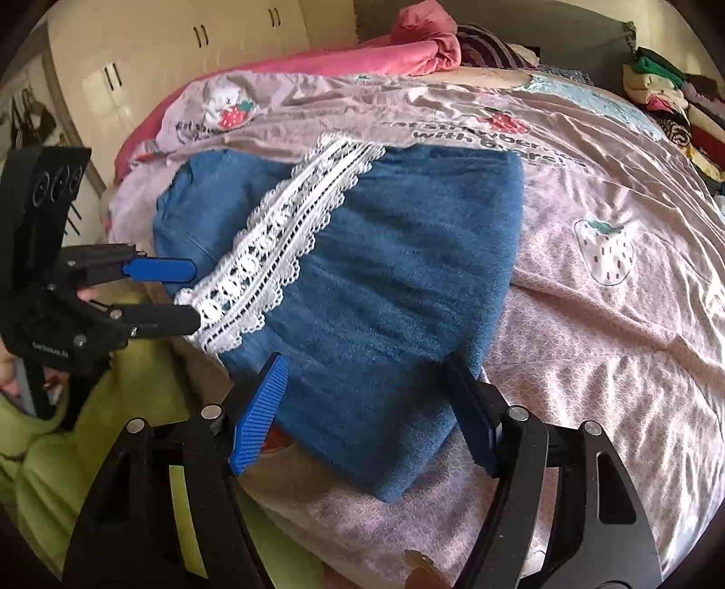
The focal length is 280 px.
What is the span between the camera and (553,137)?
0.901 ft

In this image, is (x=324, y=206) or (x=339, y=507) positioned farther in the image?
(x=324, y=206)

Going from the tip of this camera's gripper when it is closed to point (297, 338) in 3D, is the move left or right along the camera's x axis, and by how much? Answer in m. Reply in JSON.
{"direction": "left", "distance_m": 0.036}

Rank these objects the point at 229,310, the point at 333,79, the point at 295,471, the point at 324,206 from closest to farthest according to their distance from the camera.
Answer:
the point at 295,471 → the point at 229,310 → the point at 324,206 → the point at 333,79

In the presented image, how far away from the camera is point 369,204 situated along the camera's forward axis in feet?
0.57

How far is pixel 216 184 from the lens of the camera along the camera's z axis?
0.24 meters

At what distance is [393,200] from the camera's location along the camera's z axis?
0.560ft

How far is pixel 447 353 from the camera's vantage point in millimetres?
119

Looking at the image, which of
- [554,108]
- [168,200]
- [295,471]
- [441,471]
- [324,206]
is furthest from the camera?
[554,108]

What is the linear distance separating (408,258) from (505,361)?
74 mm

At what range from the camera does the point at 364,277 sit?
0.15 meters

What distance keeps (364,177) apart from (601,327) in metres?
0.18

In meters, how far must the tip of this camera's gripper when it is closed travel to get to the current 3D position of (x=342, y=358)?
0.01

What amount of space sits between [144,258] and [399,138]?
294 millimetres

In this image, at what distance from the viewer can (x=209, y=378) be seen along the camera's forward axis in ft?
0.56

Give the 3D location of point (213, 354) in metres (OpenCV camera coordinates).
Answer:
(-0.081, 0.036, 0.135)

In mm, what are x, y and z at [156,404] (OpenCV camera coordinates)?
(-140, 79, 140)

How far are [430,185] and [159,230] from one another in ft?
0.80

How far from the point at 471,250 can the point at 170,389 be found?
0.22 m

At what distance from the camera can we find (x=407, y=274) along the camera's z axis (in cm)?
14.4

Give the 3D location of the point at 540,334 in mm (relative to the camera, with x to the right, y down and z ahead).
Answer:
(91, 23, 120)

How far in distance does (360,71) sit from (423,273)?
82.1cm

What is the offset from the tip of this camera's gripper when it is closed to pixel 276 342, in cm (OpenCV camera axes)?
(-4.8, -0.8, 1.6)

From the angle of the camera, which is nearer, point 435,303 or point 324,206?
point 435,303

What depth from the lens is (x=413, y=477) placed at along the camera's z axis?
95 mm

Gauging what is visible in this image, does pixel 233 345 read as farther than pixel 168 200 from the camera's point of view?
No

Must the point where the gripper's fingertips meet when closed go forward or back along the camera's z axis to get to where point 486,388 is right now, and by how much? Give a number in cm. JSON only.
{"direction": "back", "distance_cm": 4.3}
